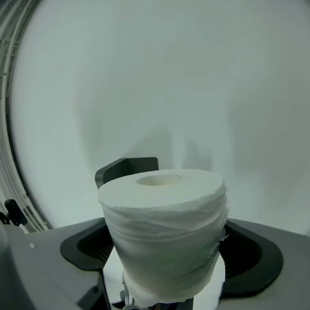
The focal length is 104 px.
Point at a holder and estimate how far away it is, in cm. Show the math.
Pixel: (124, 169)
Edges: (94, 177), (156, 158)
Size in the image = √((156 − 94)² + (177 − 158)²) = 65 px
Physical size ≈ 12.5 cm
Depth = focal length × physical size / size in the image = 104 × 12.5 / 65 = 20.0 cm
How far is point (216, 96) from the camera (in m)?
0.153
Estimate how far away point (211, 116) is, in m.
0.170
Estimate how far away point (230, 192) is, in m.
0.229
